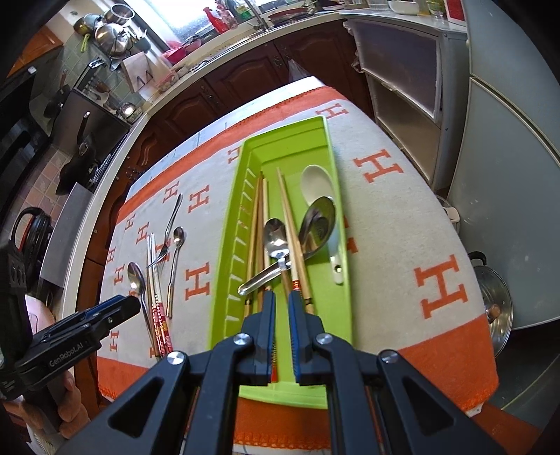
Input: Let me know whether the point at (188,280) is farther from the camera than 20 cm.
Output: Yes
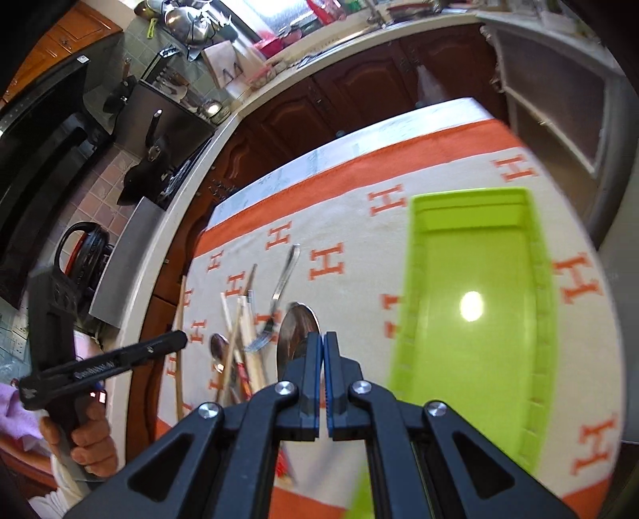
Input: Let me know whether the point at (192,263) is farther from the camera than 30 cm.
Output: Yes
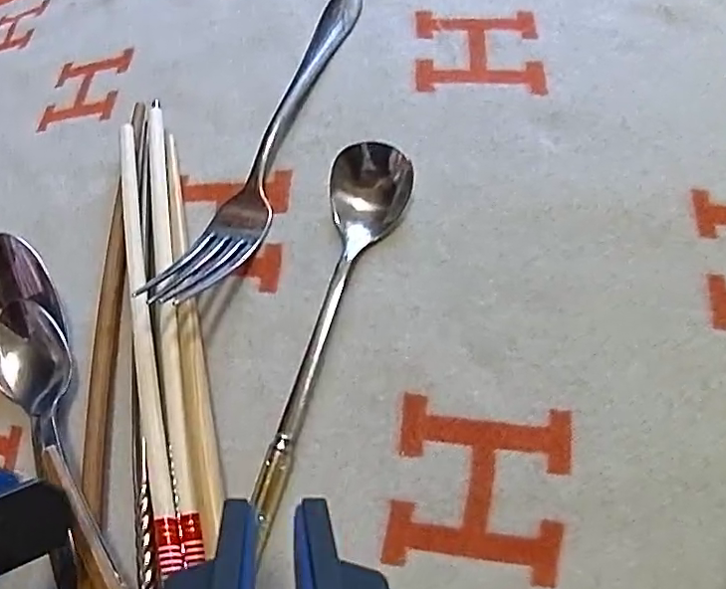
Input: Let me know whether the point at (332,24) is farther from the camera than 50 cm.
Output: No
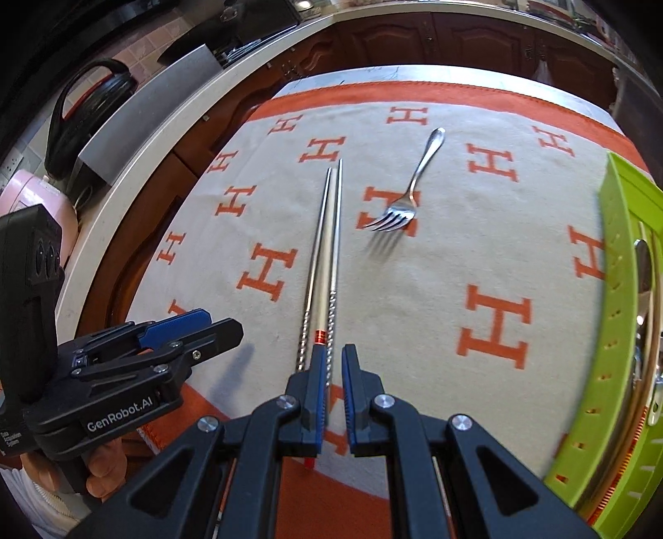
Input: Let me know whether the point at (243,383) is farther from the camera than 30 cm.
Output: No
